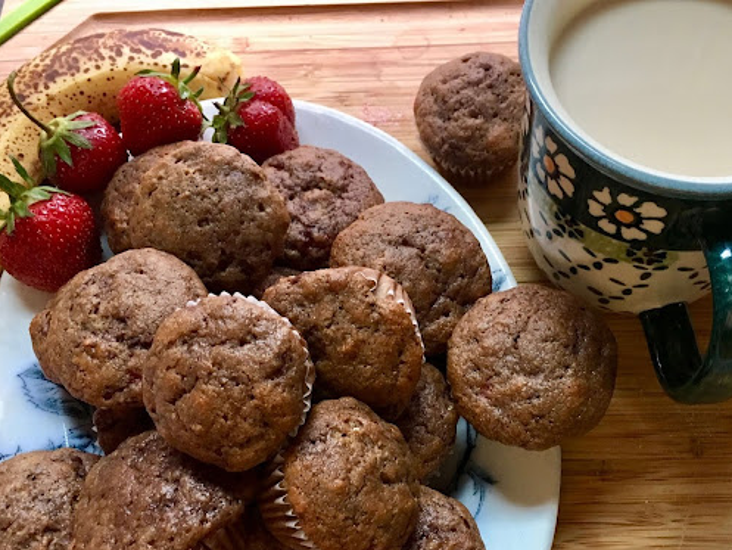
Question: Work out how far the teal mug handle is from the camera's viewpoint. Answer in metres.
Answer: 0.327

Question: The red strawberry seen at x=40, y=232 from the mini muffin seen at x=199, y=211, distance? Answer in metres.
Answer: 0.052

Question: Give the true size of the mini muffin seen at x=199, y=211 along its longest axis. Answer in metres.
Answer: 0.054

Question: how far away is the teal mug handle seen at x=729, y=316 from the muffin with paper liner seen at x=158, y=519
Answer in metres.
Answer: 0.158

